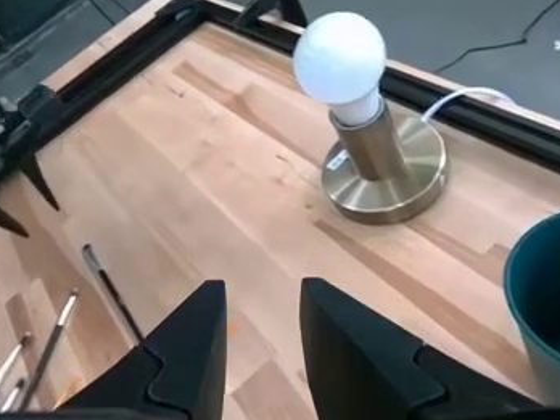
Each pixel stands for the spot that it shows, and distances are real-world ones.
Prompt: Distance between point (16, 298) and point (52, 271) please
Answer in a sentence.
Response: A string stretched from point (16, 298) to point (52, 271) would measure 4.4 cm.

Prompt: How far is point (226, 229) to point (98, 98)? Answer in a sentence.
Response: The distance from point (226, 229) to point (98, 98) is 34.9 cm.

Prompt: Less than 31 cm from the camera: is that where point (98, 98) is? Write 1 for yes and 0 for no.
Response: 0

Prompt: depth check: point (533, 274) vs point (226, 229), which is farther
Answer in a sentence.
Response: When point (533, 274) and point (226, 229) are compared by camera distance, the farther is point (226, 229).

